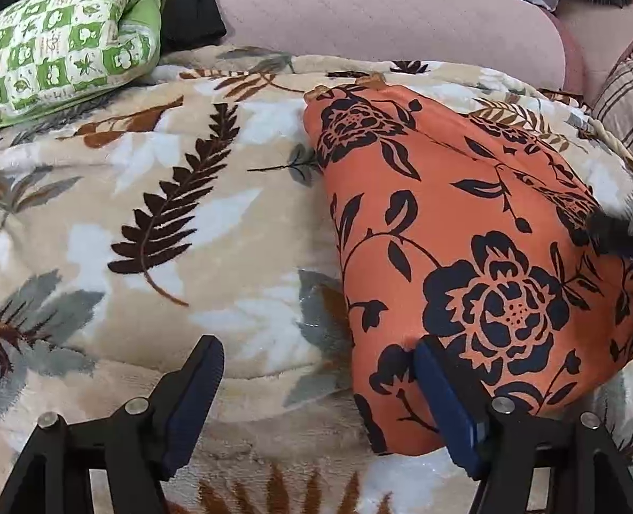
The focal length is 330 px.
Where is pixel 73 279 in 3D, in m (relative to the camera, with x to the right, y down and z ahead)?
(-0.170, 0.016, 0.183)

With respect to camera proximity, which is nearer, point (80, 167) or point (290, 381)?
point (290, 381)

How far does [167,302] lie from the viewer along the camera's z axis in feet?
0.600

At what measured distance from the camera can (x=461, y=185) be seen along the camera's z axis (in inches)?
6.52

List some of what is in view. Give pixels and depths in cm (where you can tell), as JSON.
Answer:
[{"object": "pink bolster", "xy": [382, 15], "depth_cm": 37.5}, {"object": "leaf-patterned blanket", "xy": [103, 235], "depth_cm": 21.0}, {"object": "green patterned pillow", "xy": [30, 58]}]

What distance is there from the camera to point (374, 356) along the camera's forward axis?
0.125 meters

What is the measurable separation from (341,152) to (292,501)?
19.5 cm

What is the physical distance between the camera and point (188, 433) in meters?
0.076

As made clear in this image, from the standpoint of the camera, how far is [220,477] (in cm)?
12.2

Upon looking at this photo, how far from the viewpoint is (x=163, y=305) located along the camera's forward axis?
18.1 centimetres

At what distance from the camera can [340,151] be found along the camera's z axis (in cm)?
19.8

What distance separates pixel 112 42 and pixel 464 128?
380 millimetres

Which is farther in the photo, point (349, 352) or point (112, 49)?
point (112, 49)

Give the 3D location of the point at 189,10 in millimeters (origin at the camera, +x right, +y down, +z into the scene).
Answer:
(-179, -346, 338)

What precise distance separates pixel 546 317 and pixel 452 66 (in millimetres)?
442

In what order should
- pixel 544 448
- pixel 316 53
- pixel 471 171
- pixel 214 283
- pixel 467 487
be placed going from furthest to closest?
pixel 316 53
pixel 214 283
pixel 471 171
pixel 467 487
pixel 544 448

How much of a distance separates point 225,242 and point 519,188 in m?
0.194

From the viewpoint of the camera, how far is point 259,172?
0.263 meters
